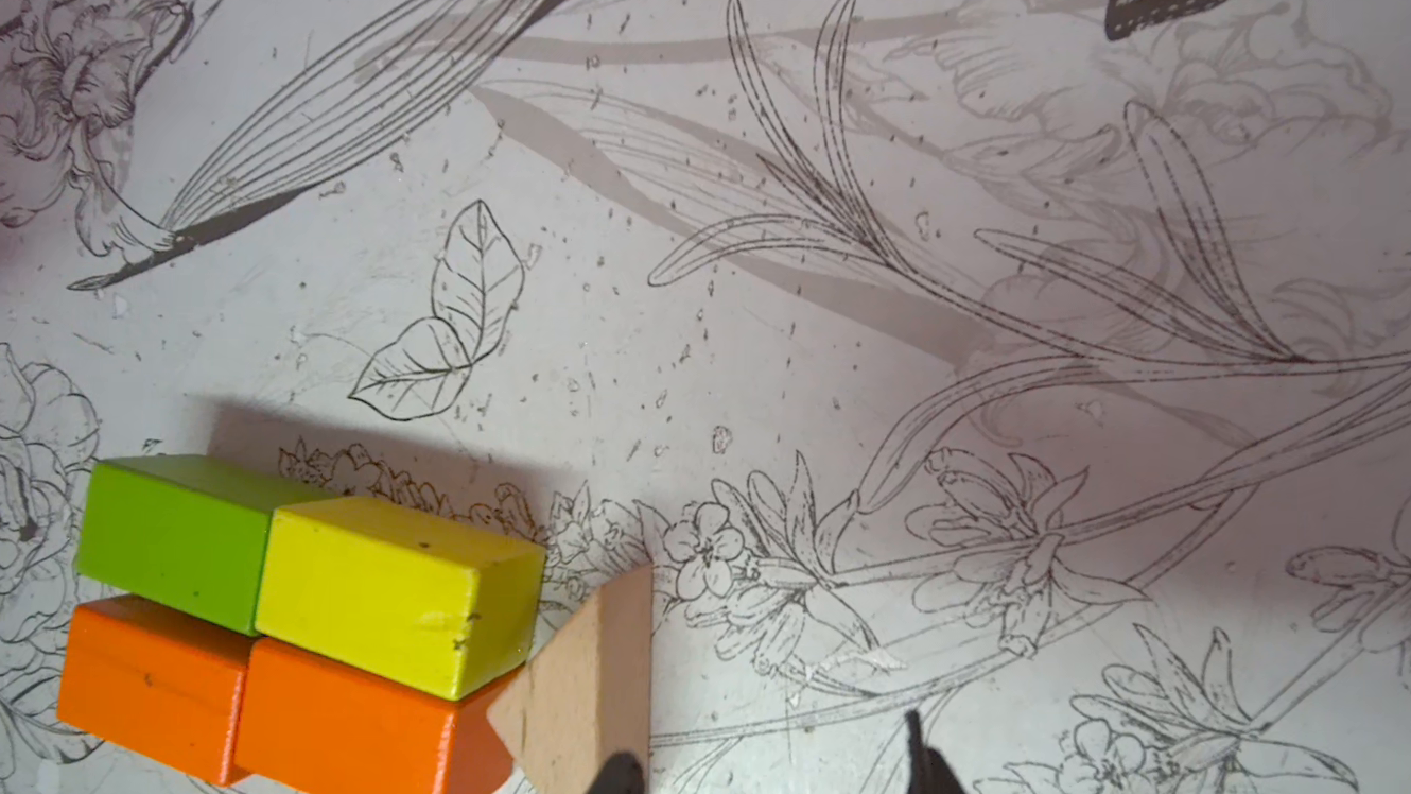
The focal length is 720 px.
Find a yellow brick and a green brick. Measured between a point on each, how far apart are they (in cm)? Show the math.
Yellow brick: at (402, 592), depth ≈ 16.7 cm
Green brick: at (176, 525), depth ≈ 18.4 cm
Offset in the image plane ≈ 6.8 cm
Depth offset = 18.4 - 16.7 = 1.7 cm
Distance = sqrt(offset in the image plane^2 + depth offset^2) = sqrt(6.8^2 + 1.7^2) = 7.0 cm
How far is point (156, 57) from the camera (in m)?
0.233
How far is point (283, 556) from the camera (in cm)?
17.6
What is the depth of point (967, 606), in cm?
16.6
